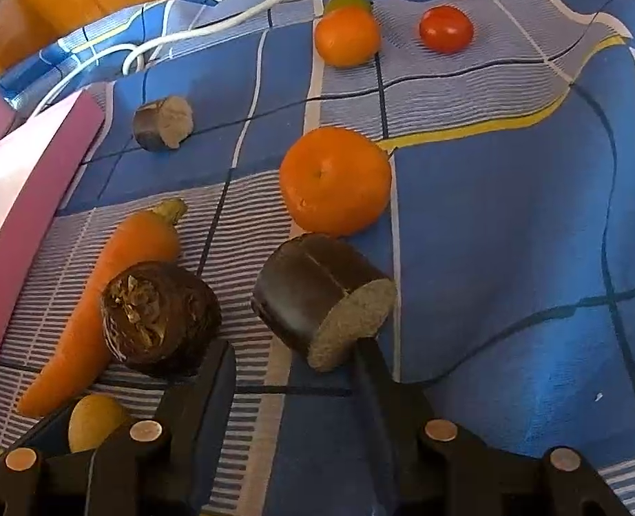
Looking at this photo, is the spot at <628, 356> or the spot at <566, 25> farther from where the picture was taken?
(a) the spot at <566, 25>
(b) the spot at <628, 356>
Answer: (a) the spot at <566, 25>
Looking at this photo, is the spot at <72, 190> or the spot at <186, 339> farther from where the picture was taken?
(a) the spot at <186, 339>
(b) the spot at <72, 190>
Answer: (b) the spot at <72, 190>
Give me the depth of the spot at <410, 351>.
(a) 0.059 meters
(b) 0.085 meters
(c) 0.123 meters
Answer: (c) 0.123 meters
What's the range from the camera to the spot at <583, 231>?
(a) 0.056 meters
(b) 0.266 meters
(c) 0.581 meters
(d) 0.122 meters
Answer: (d) 0.122 meters
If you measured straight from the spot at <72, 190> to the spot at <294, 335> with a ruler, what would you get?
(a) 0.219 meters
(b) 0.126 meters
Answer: (a) 0.219 meters
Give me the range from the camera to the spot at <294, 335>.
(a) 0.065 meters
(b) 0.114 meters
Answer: (b) 0.114 meters
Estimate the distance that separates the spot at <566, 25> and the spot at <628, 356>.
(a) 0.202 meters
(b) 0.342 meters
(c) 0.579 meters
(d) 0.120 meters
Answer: (a) 0.202 meters
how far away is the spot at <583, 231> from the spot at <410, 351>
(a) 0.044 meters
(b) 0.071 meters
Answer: (b) 0.071 meters
